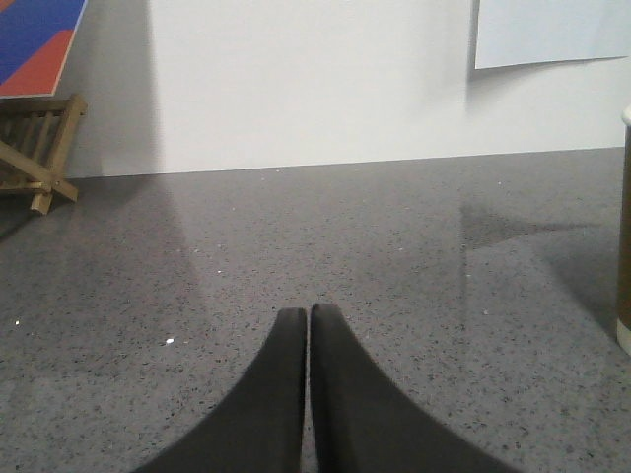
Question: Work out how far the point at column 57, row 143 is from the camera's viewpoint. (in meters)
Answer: 0.581 m

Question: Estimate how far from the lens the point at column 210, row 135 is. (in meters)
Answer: 0.675 m

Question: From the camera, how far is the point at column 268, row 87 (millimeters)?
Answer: 644 mm

